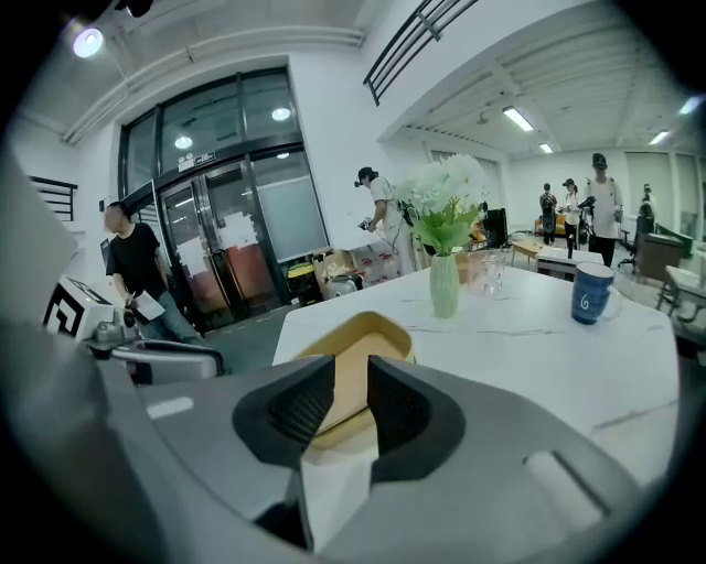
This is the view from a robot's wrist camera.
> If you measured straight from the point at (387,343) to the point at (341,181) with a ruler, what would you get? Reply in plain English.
The real-world distance between the point at (387,343) and the point at (341,181) is approximately 265 centimetres.
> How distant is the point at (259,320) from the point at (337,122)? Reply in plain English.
In the real scene, the point at (337,122) and the point at (259,320) are separated by 344 centimetres, point to point.
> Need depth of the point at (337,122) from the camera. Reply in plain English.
In camera coordinates, the point at (337,122) has a depth of 212 centimetres.
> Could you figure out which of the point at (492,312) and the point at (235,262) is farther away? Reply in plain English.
Checking the point at (492,312) against the point at (235,262), the farther from the camera turns out to be the point at (235,262).
